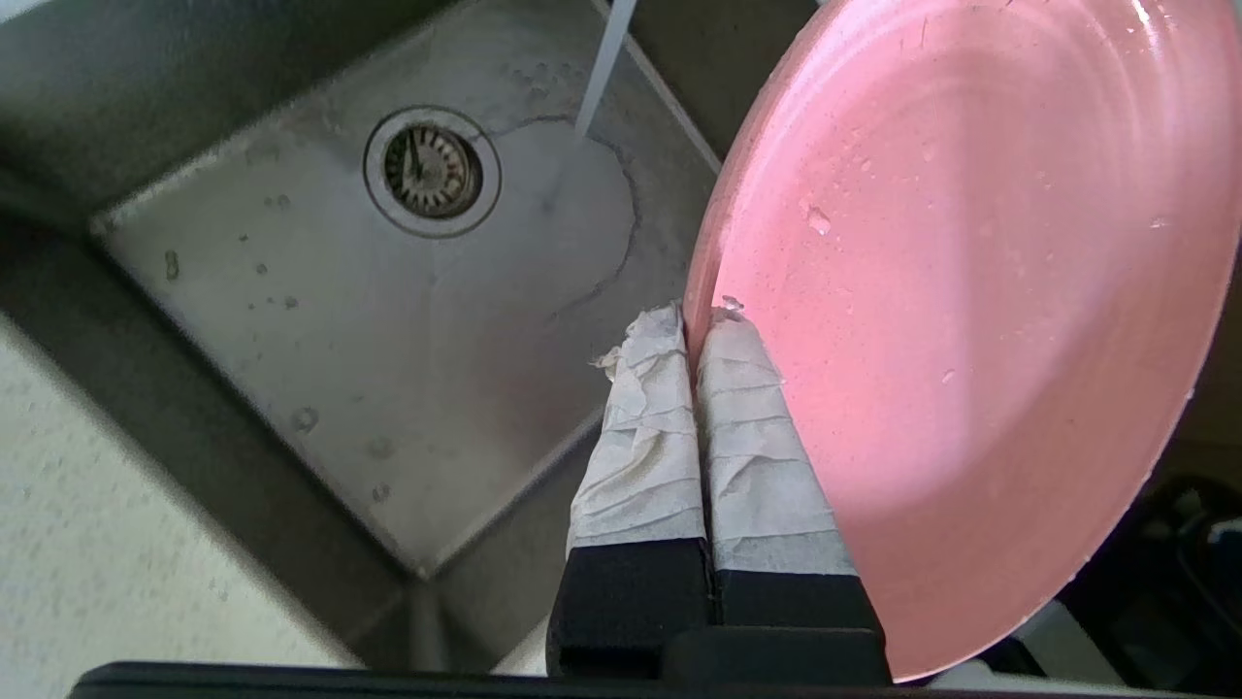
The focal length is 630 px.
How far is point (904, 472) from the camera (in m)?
0.196
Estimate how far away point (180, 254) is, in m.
0.497
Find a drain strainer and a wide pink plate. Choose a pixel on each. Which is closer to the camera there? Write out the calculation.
Drain strainer: pixel (433, 166), depth ≈ 56.8 cm
Wide pink plate: pixel (967, 239), depth ≈ 18.3 cm
Compare the depths: 18.3 < 56.8
Answer: wide pink plate
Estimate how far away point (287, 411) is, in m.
0.516
